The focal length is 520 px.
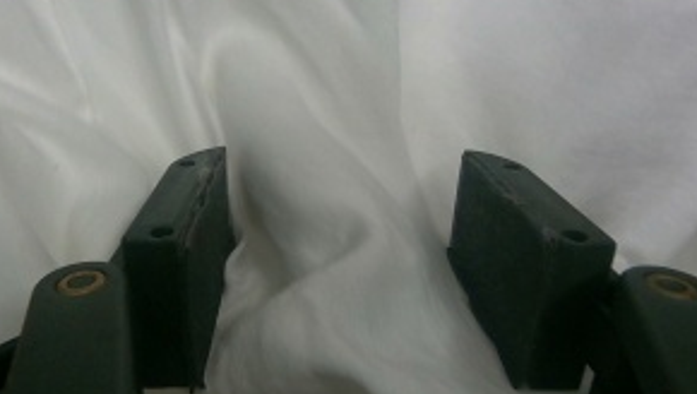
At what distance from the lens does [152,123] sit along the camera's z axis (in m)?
0.122

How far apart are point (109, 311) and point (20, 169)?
0.214ft

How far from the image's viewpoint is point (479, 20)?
153 mm

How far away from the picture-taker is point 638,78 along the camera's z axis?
14.9 centimetres

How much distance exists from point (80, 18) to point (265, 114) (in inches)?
2.29

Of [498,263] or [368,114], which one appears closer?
[498,263]

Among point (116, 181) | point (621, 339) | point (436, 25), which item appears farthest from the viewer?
point (436, 25)

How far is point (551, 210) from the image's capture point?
82mm

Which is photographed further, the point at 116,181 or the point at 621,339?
the point at 116,181

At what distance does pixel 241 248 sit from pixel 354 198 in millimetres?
28

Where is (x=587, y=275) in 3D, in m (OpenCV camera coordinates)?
(0.032, 0.011, 0.075)

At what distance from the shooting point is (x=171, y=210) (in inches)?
3.11

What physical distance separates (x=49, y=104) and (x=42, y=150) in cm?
1.5

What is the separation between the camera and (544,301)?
77 millimetres

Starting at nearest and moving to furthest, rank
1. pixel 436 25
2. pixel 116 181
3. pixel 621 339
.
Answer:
pixel 621 339, pixel 116 181, pixel 436 25

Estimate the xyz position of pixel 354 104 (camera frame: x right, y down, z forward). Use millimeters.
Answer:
(1, -23, 131)

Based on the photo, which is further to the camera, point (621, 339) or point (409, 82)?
point (409, 82)

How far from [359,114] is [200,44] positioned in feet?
0.149

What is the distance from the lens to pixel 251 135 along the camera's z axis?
0.122 metres

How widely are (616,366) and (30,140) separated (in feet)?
0.390

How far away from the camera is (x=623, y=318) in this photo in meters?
0.070

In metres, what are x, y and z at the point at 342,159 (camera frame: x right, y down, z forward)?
(-0.002, -0.009, 0.120)

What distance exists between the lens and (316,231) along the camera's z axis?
110 millimetres
